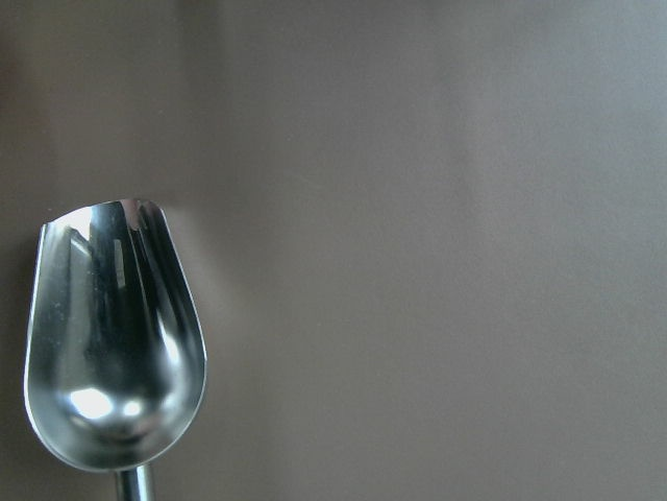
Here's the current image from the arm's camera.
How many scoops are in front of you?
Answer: There is one scoop.
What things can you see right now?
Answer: I can see a shiny metal scoop on a plain surface.
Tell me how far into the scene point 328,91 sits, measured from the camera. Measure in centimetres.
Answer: 28.8 cm.
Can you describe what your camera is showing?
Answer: A shiny metal scoop lies on a plain grey-brown surface, with its handle running out of the bottom of the picture.
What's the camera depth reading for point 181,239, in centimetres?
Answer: 28.8 cm.
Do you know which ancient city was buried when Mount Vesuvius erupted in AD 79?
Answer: Pompeii
